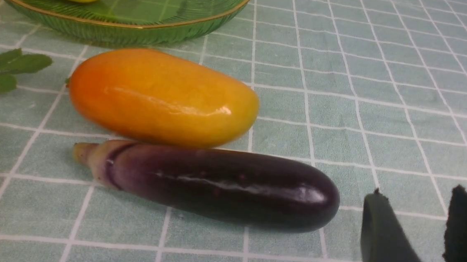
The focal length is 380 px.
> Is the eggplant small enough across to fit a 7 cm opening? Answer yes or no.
yes
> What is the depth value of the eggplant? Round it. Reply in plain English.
Estimated at 20 cm.
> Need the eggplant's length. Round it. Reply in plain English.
That's around 16 cm.
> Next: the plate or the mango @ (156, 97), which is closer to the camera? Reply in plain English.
Looks like the mango.
